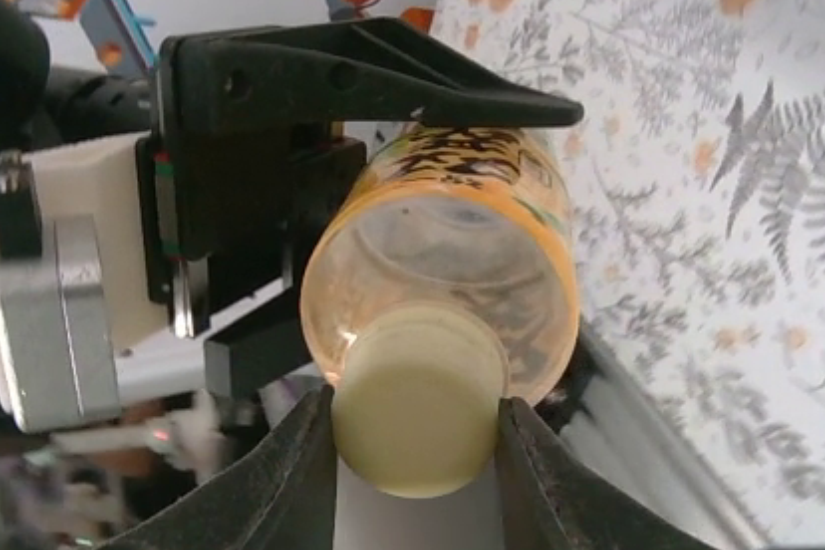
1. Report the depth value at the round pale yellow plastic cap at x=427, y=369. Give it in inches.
The depth is 5.2 inches.
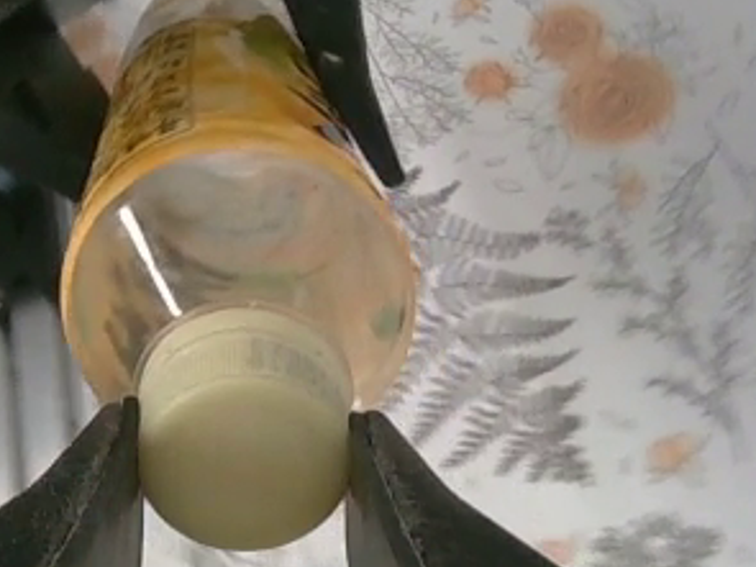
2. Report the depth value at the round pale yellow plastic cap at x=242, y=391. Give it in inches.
The depth is 5.2 inches.
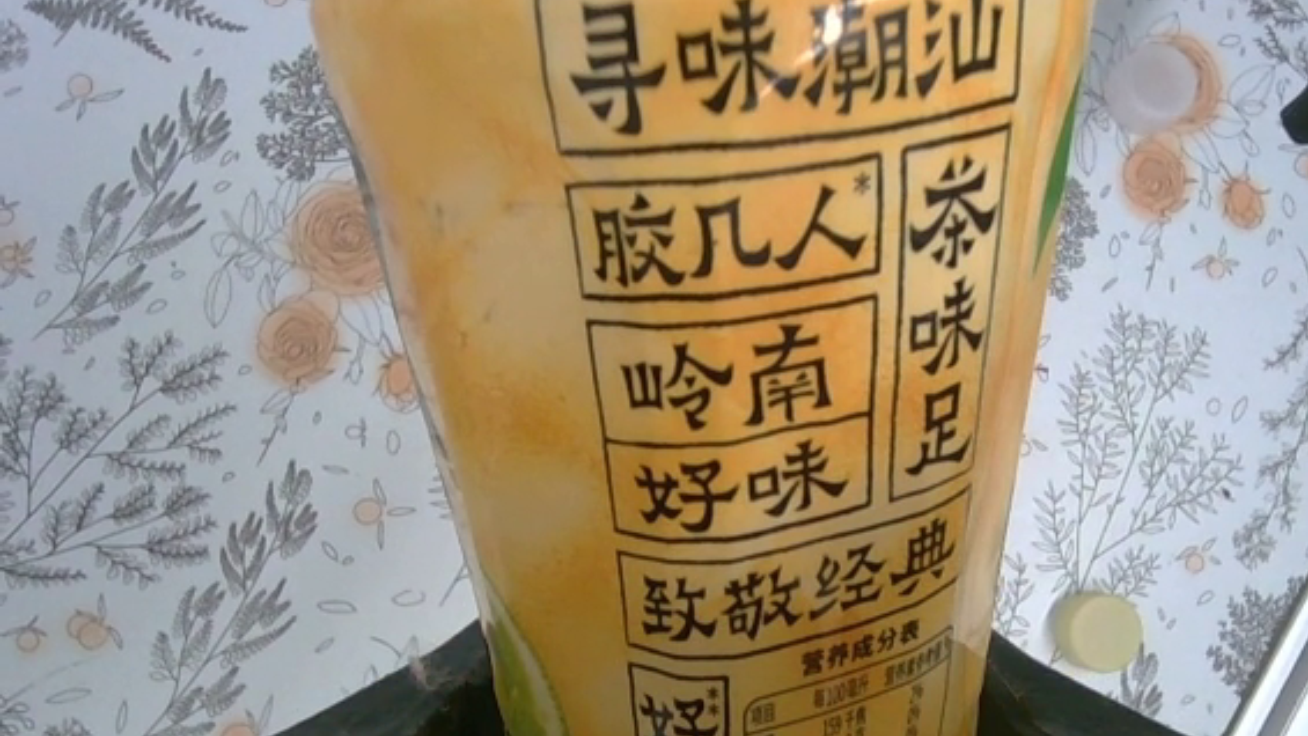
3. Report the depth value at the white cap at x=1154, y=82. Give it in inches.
The depth is 14.2 inches.
